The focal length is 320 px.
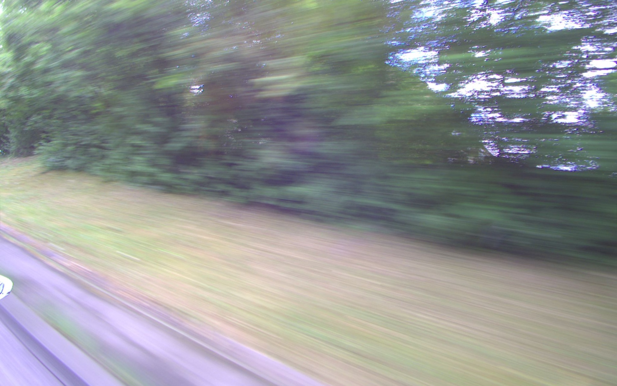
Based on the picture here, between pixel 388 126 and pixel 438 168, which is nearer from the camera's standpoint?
pixel 438 168

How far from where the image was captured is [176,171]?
7.75m

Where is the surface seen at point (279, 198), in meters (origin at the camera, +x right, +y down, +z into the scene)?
(-0.56, -0.06, 5.76)

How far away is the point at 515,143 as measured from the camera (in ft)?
13.3

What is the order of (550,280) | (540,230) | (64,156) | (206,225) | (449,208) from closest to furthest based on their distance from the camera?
(550,280)
(540,230)
(449,208)
(206,225)
(64,156)

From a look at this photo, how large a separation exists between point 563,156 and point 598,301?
1.39m

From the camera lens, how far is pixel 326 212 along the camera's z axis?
17.3 ft

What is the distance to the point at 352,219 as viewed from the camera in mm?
5181

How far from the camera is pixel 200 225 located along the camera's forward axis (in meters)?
5.71

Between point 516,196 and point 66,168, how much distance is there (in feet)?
50.7

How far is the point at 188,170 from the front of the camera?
7.40 meters

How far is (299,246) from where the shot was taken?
467 centimetres

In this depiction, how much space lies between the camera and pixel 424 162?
4.24 m

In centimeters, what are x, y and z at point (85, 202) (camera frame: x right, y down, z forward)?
(-575, 2, 815)

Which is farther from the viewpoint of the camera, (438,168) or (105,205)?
(105,205)

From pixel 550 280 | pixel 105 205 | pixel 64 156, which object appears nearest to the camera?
pixel 550 280

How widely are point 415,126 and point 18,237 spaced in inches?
282

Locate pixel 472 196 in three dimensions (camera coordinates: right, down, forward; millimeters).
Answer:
(2062, -62, 4010)

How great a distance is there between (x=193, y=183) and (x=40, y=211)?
3940 mm

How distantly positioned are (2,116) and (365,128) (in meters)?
29.7

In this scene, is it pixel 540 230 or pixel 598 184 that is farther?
pixel 540 230

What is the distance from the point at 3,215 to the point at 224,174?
18.7 feet

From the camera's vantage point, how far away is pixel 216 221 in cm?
585
